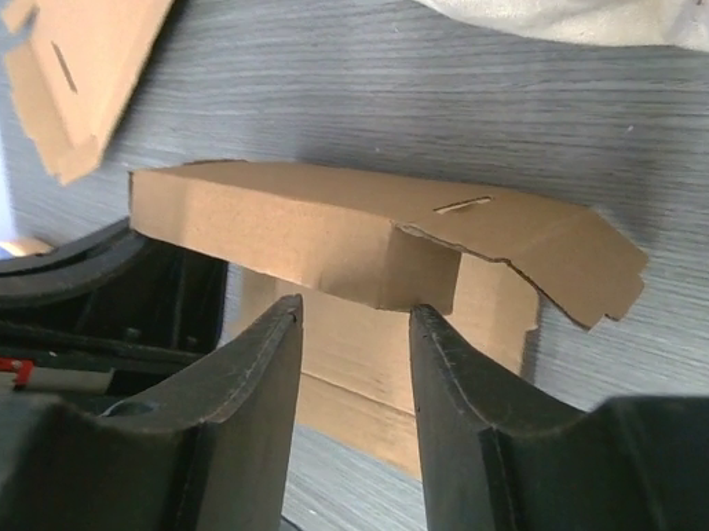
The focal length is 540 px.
Q1. How far is pixel 116,29 from where the picture was taken? Report lengths in mm. No need to be exact.
A1. 351 millimetres.

Q2. How far is pixel 470,317 from where the picture was taken? Report lengths in mm. No need to be exact.
A2. 225 millimetres.

Q3. How far is pixel 563,167 from where the picture was taken? Report lengths in mm. No need to be exact.
A3. 189 millimetres.

Q4. How far is pixel 534,171 from where the picture was taken? Report lengths in mm. No need to be exact.
A4. 196 millimetres.

Q5. How far is pixel 212,72 from where the picture was taken? Report lengths in mm. No need to be exact.
A5. 305 millimetres.

Q6. How far is pixel 77,7 from where the picture was taken? Report lengths in mm. No need to be exact.
A6. 383 millimetres.

Q7. Find the distance between pixel 80,230 and the camera. Report lengths in mm. No need to be exact.
A7. 476 millimetres.

